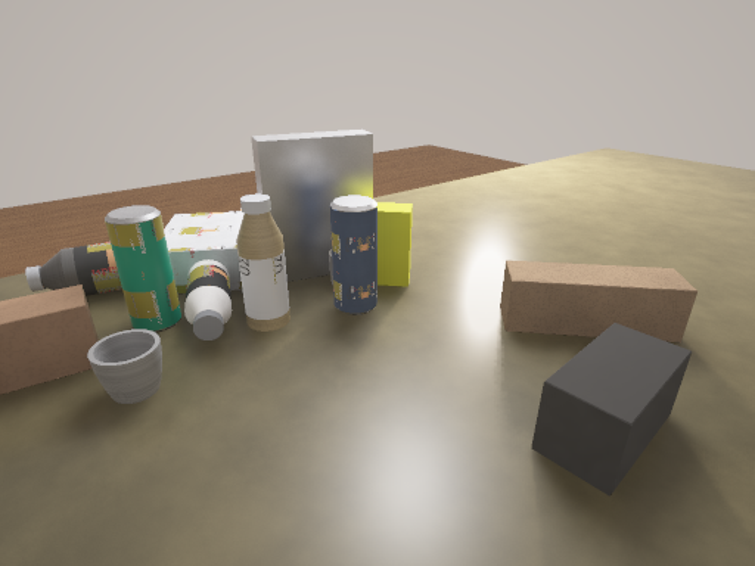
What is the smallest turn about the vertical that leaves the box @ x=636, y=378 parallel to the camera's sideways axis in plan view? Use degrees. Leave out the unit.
43
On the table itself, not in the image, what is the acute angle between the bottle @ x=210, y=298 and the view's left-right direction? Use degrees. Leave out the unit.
72
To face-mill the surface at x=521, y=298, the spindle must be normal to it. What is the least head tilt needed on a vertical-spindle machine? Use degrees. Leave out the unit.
90
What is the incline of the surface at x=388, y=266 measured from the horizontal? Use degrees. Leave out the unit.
90
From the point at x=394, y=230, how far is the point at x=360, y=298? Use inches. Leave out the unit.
4
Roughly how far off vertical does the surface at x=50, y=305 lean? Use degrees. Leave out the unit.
88
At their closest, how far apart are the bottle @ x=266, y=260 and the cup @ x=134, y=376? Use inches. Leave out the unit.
4
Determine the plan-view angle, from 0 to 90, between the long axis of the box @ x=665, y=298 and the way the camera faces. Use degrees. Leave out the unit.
83
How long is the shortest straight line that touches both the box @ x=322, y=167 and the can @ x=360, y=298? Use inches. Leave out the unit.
3
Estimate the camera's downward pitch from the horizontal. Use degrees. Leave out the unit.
26
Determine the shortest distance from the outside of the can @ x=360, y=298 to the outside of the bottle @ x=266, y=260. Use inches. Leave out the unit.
2
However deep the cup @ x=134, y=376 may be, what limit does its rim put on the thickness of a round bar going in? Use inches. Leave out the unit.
2
